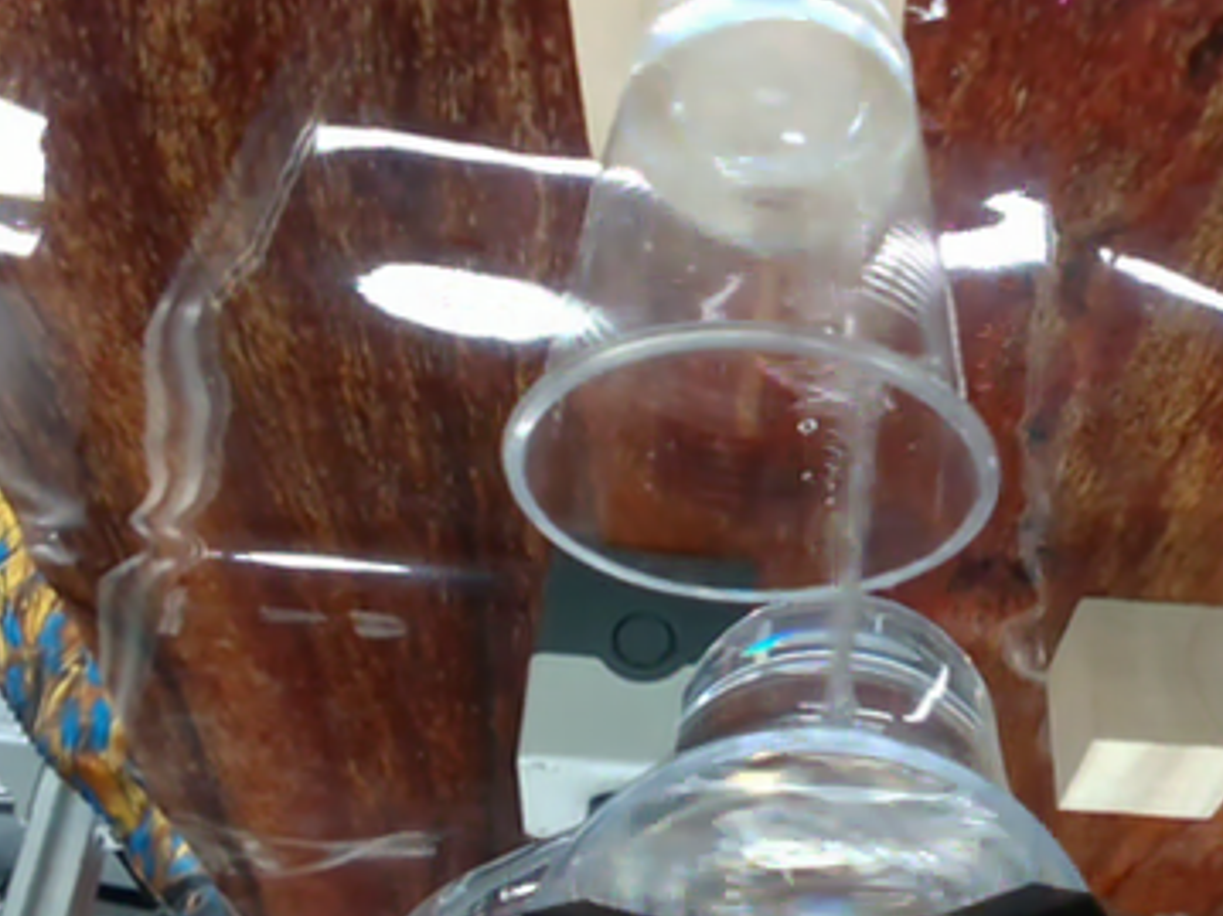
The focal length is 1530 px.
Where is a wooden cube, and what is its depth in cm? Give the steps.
Location: (1153, 689)
Edge pixels: (1153, 604), (1153, 815)
Size in pixels = 815 - 604 = 211 px
Physical size ~ 8.1 cm
Depth = focal length * physical size / size in pixels = 1530 * 8.1 / 211 = 58.7 cm
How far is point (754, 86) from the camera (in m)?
0.248
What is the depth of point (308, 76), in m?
0.368
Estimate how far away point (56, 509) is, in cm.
53.7
